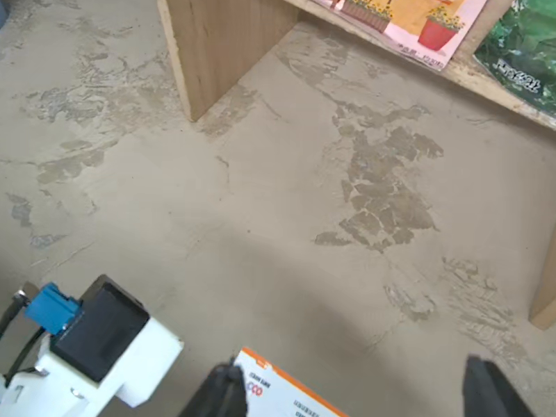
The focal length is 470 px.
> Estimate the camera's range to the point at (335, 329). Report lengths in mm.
407 millimeters
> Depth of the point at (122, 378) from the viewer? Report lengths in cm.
23.0 centimeters
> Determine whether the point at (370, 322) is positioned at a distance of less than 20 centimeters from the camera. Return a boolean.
False
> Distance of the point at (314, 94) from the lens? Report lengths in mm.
535 millimeters
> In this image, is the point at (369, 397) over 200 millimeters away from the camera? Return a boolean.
True
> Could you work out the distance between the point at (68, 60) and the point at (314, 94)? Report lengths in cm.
28.3 centimeters
